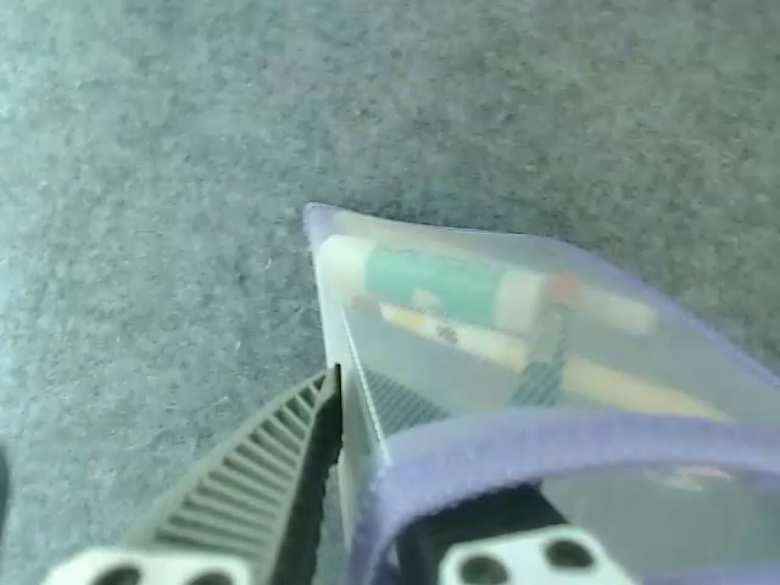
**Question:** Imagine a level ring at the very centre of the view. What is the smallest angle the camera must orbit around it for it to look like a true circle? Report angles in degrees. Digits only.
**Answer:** 14

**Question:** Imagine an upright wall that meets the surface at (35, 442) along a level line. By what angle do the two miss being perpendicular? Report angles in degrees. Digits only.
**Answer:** 0

